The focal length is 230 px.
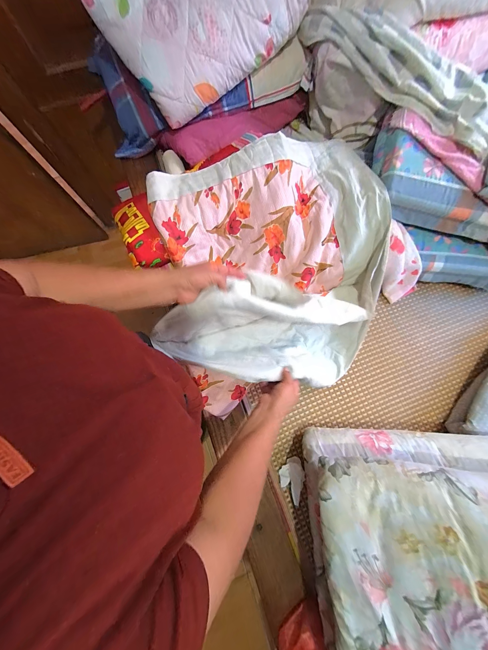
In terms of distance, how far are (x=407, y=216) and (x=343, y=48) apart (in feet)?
1.464

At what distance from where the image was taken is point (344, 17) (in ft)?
1.809

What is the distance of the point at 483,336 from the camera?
676mm

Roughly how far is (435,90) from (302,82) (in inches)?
13.73

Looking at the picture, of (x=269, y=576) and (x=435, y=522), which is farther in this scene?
(x=269, y=576)

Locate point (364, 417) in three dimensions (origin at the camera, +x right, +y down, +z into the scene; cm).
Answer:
(31.7, 24.3, 62.3)

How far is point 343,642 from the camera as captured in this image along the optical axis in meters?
0.375

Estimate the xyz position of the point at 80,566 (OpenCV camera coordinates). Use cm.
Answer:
(-9.7, 14.3, 13.7)

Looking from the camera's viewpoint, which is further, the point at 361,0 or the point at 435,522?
the point at 361,0

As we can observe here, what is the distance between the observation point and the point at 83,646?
0.125 meters

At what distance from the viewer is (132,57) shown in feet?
1.823

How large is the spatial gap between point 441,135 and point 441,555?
2.697 ft

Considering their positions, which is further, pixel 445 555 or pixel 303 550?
pixel 303 550

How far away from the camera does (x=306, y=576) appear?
0.533m

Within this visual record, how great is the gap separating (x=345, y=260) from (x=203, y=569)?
2.068 ft

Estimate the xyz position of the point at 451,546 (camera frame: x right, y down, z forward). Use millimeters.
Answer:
(302, 322, 350)

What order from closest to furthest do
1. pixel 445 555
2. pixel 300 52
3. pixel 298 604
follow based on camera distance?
1. pixel 445 555
2. pixel 298 604
3. pixel 300 52

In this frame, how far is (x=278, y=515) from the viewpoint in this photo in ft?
1.926

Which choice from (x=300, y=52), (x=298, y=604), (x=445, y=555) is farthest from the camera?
(x=300, y=52)

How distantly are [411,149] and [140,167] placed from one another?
772 mm

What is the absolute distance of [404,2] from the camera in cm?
51.9

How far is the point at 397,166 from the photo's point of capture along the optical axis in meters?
0.540

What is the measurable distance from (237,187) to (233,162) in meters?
0.071
